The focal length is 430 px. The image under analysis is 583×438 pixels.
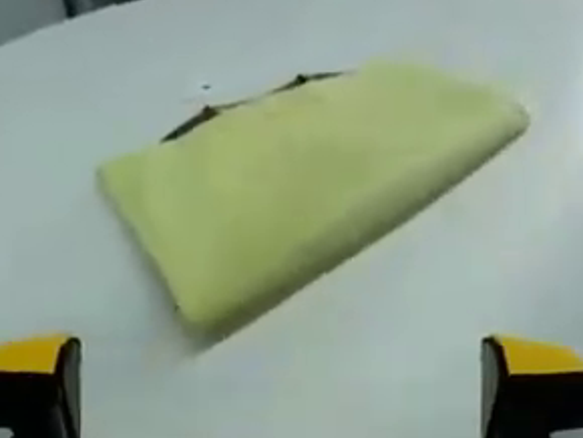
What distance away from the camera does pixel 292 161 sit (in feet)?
1.137

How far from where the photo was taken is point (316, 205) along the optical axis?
289 mm

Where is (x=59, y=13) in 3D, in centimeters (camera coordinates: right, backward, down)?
(-136.9, -201.0, -115.6)

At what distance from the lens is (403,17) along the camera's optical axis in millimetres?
668

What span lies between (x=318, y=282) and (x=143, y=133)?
9.67 inches

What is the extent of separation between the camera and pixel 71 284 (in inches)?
10.17

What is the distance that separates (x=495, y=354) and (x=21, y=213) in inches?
13.95

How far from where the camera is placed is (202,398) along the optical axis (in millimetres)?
204

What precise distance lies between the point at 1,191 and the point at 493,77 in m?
0.566

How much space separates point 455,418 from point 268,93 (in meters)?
0.367

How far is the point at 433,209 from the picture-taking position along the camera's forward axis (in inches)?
11.91

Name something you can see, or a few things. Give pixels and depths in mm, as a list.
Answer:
- template [218,109]: 414 mm
- folded yellow-green garment [314,183]: 316 mm
- white table [33,133]: 412 mm

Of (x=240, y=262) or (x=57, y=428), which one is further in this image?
(x=240, y=262)

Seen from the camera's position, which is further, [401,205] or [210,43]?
[210,43]

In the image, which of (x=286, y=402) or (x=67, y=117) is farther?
(x=67, y=117)

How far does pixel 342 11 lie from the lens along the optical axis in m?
0.700

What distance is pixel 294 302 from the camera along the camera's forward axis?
249mm

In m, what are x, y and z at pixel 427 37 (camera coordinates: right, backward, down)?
(0.210, -0.583, -0.270)
